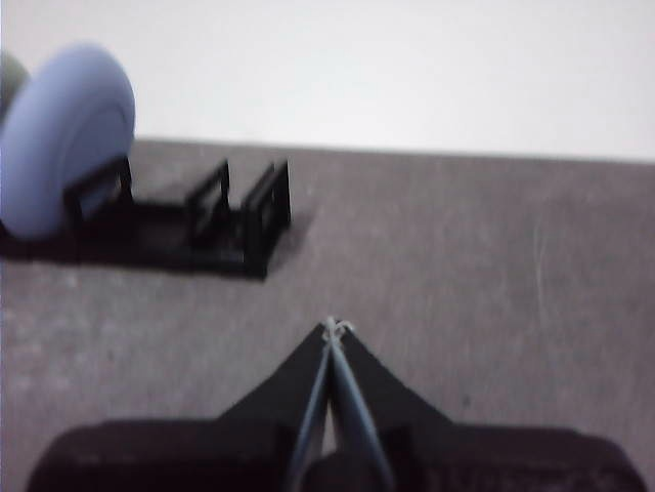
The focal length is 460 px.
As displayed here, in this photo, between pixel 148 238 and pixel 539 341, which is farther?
pixel 148 238

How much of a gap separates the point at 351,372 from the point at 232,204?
0.498 meters

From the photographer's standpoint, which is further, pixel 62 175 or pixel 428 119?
pixel 428 119

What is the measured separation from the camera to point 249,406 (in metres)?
0.084

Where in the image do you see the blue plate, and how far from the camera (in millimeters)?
(67, 138), 385 millimeters

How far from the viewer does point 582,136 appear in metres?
0.704

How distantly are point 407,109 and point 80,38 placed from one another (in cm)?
52.6

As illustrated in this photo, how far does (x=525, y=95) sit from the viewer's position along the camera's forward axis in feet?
2.250

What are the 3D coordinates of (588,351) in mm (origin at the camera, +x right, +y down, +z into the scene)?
(187, 79, 342)

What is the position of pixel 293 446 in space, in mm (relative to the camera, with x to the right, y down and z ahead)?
(-7, 32, 74)

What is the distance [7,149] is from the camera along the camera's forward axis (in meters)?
0.349

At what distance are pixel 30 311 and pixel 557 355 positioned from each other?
41.5cm

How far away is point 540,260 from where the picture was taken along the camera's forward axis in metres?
0.452

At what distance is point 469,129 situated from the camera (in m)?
0.723

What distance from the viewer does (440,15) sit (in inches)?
25.50

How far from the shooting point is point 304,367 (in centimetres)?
10.0

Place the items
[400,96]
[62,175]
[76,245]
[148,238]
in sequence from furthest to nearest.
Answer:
[400,96], [148,238], [76,245], [62,175]

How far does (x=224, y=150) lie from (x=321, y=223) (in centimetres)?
30.9
